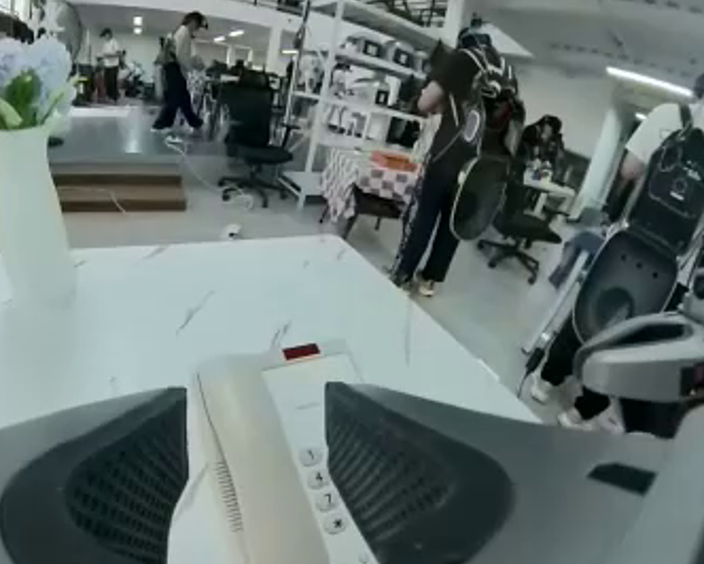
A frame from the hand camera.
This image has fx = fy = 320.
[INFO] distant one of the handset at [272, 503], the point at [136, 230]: The point at [136, 230]
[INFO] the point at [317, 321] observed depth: 47 centimetres
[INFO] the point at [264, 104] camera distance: 260 centimetres
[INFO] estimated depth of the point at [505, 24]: 384 centimetres
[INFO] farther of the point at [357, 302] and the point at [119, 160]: The point at [119, 160]
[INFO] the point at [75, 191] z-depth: 173 centimetres
